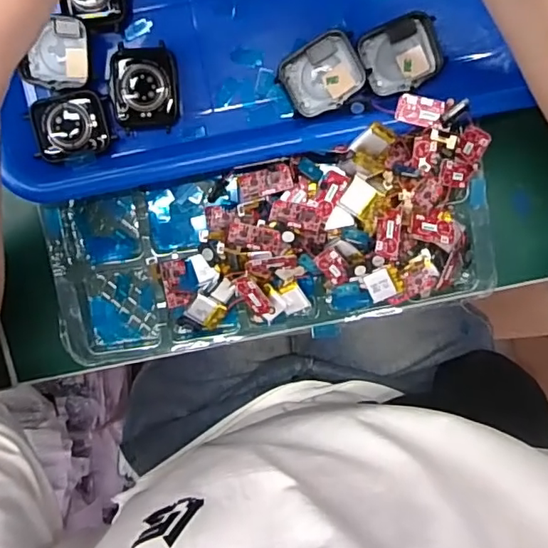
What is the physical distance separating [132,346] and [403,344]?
257mm

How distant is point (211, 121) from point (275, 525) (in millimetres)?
217

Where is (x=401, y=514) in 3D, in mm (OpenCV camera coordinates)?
(63, 119, 270)

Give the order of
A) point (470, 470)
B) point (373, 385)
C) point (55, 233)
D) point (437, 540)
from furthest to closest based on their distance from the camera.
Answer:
point (373, 385) → point (55, 233) → point (470, 470) → point (437, 540)

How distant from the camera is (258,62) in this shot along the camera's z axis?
1.012ft

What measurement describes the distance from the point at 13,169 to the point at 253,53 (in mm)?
147

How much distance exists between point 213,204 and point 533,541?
0.760ft

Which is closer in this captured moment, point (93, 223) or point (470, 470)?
point (470, 470)

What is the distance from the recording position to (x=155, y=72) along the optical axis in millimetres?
298

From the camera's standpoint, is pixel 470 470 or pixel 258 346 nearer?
pixel 470 470

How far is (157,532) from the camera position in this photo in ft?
0.820

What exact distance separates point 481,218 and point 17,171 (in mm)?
266

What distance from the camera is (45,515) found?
282 millimetres

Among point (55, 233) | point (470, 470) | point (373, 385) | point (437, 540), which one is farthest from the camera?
point (373, 385)

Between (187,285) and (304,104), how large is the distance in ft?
0.421

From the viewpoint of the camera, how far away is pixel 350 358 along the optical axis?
0.497 meters

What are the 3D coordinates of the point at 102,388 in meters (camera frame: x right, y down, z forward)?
(-0.280, 0.186, 0.891)

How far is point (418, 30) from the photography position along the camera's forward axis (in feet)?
0.989

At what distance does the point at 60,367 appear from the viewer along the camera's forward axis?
34.3cm

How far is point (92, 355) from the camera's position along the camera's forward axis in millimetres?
336

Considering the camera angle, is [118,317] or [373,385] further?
[373,385]

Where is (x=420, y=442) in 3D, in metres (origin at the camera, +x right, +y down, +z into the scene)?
(0.084, 0.097, 0.316)

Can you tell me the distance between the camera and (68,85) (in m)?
0.304
